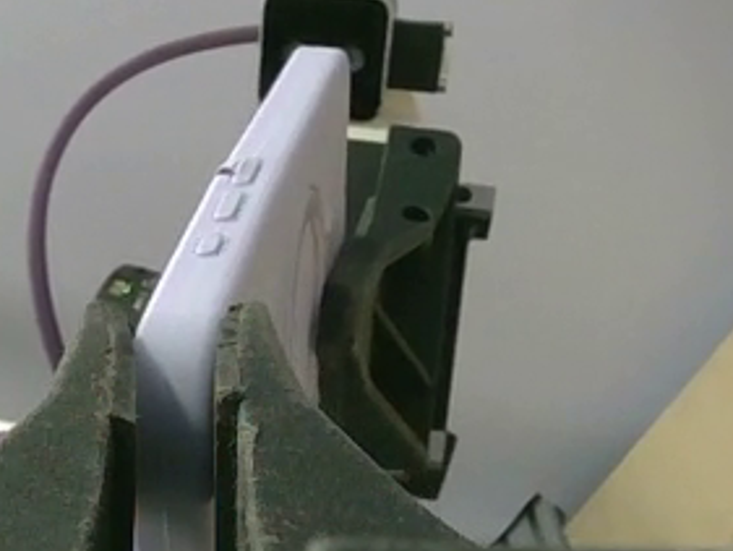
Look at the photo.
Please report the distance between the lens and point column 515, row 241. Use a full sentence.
The depth of point column 515, row 241 is 0.778 m.
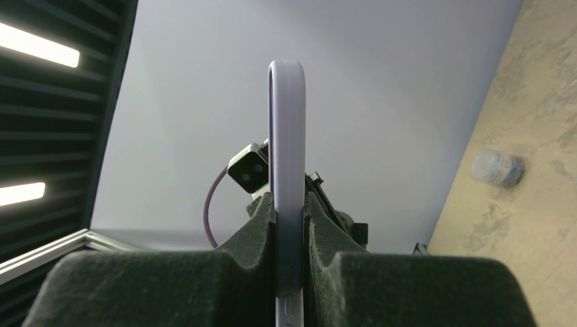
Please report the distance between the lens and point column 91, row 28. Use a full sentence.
The depth of point column 91, row 28 is 2.115 m.
